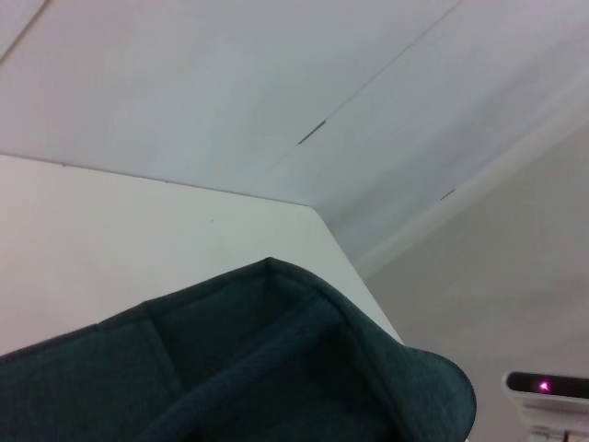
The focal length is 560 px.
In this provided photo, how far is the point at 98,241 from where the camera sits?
0.461m

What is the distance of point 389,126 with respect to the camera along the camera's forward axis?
30.33 inches

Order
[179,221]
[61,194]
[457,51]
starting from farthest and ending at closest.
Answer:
[457,51], [179,221], [61,194]

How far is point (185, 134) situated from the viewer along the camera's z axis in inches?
21.17

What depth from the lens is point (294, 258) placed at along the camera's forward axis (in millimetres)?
740

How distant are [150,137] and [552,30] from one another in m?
0.564

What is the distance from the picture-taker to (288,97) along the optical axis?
570 mm

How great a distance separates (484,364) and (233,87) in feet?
3.983

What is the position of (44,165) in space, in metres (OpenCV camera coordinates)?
(-0.201, -0.048, 0.466)

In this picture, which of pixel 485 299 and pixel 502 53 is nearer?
pixel 502 53

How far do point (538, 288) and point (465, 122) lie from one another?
68.8 cm

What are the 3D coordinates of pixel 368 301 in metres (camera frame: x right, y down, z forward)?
(0.121, 0.119, 0.852)

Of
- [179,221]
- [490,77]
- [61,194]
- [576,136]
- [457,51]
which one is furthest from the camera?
[576,136]

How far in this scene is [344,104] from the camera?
64.6 cm

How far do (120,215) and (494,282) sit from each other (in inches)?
46.63

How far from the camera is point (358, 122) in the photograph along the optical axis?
711mm

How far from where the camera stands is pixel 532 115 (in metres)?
1.068

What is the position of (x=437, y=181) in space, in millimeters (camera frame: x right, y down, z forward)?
(300, -84, 1135)

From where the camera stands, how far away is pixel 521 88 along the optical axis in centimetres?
90.2

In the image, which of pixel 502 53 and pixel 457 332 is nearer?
pixel 502 53

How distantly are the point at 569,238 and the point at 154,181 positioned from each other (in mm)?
1158

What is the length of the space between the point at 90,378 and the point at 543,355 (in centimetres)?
132.0
